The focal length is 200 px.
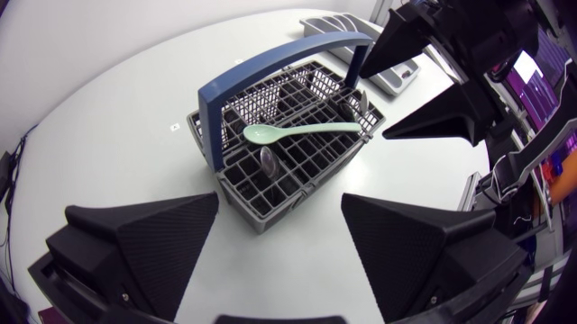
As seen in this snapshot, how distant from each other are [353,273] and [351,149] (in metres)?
0.190

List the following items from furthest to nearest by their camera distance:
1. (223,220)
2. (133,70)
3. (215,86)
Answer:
(133,70), (223,220), (215,86)

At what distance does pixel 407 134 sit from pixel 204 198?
0.150 metres

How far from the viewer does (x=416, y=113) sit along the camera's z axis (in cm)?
12.2

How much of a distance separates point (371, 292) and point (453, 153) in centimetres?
42.4

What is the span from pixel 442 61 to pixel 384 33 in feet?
3.340

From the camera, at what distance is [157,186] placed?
0.933ft

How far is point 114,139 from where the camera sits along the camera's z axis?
1.037 feet

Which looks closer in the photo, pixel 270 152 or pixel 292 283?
pixel 270 152

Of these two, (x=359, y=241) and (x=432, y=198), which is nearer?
(x=359, y=241)

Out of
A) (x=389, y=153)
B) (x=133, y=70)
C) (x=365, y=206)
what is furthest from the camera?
(x=133, y=70)

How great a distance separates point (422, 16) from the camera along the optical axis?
12.0 cm

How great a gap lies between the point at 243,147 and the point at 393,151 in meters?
0.322

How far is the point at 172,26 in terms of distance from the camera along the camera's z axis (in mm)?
506

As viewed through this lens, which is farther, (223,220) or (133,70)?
(133,70)

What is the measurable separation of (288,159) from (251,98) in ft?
0.299

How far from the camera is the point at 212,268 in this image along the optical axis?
234 millimetres

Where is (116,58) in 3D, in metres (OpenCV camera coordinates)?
(-0.508, -0.274, 0.439)

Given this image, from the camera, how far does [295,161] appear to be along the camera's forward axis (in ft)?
0.666

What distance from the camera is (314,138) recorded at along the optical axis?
0.750ft

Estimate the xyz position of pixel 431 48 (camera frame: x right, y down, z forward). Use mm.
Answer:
(856, -560, 820)

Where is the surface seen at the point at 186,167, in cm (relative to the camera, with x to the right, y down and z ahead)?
(-15.4, 3.4, 30.9)

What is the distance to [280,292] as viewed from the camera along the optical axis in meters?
0.227
